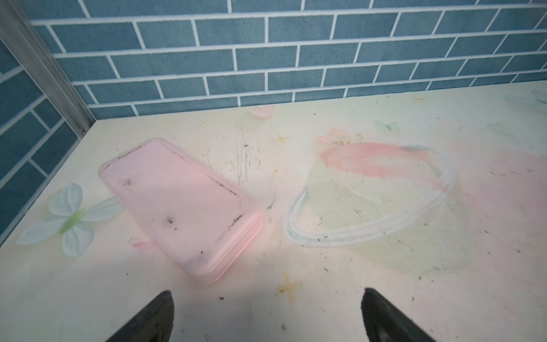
| required lateral move for the pink lidded box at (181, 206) | Left |
| the pink lidded box approach depth from the fingertips | 4.2 inches |
